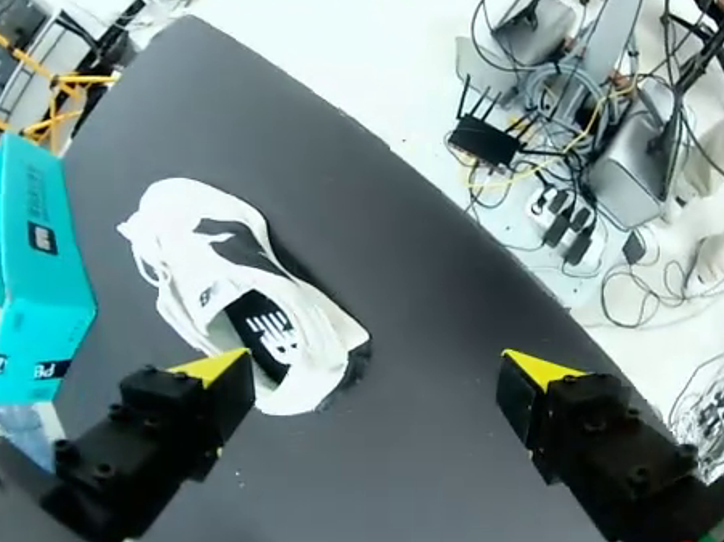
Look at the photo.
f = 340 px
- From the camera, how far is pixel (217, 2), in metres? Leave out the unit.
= 1.523
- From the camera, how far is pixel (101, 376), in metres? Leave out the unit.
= 0.358
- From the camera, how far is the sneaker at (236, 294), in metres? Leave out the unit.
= 0.238
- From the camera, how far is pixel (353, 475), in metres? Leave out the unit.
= 0.276
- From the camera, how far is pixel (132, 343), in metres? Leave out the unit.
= 0.349
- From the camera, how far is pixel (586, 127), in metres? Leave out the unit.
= 0.773
